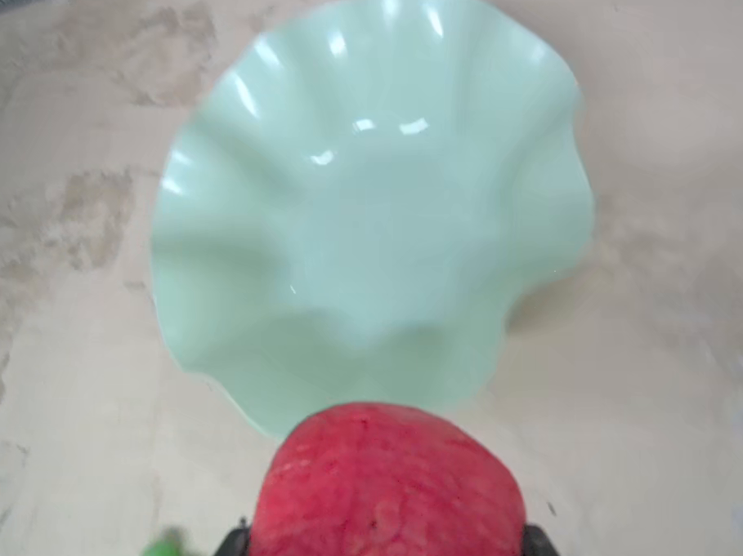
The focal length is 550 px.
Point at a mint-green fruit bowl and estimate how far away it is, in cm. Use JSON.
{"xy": [378, 197], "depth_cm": 33.4}
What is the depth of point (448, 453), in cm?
8.9
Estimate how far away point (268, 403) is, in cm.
24.7
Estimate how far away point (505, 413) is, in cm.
26.9
